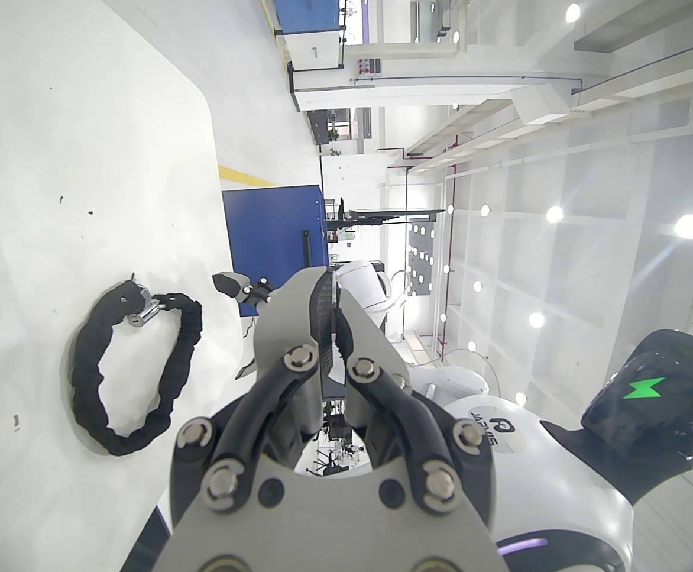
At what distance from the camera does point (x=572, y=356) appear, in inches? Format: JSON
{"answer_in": 163.1}
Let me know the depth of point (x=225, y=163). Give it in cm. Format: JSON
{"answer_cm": 222.3}
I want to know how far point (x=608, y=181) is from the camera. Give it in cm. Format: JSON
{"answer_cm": 369.4}
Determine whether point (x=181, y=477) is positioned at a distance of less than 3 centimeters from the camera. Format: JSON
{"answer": false}
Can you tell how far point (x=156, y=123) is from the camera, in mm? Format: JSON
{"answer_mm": 392}
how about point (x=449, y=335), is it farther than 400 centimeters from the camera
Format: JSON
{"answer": true}
